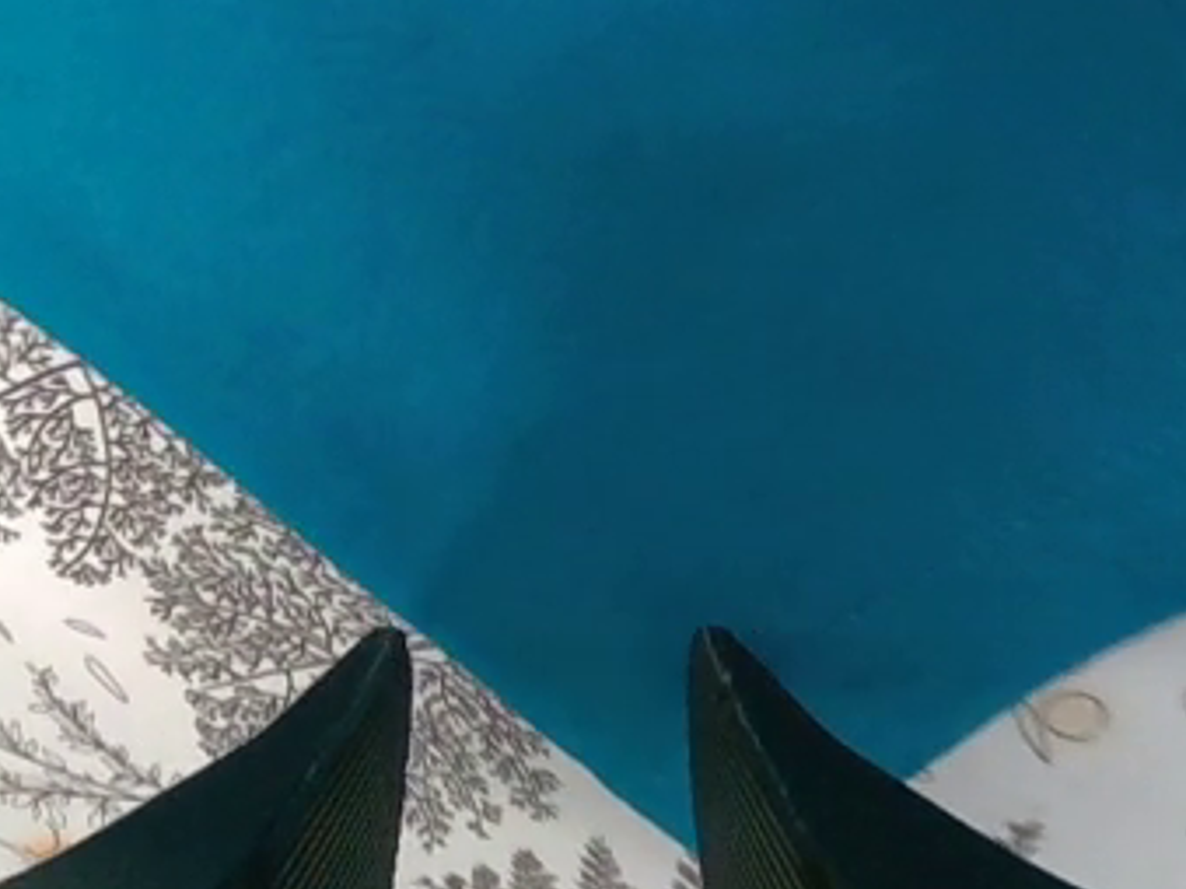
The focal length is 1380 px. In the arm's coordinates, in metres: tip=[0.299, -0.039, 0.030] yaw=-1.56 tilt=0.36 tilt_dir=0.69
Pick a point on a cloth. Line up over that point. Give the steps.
Cloth: pixel (778, 134)
Where the gripper would land: (575, 576)
Error right in the image ≈ 0.019 m
Error up in the image ≈ 0.056 m
Image right, in the arm's axes = (cos(yaw), sin(yaw)) = (cos(-1.56), sin(-1.56)) = (0.011, -1.000)
Image up, in the arm's axes = (-sin(yaw), cos(yaw)) = (1.000, 0.011)
Move = error right · image right + error up · image up = 0.019 · (0.011, -1.000) + 0.056 · (1.000, 0.011) = (0.056, -0.018) m
New position = tip + move = (0.299, -0.039) + (0.056, -0.018) = (0.355, -0.057) m
Distance to move = √(0.056² + (-0.018)²) = 0.059 m
Lined up before the move (within 0.02 m)? 0.059 ≥ 0.02, so no
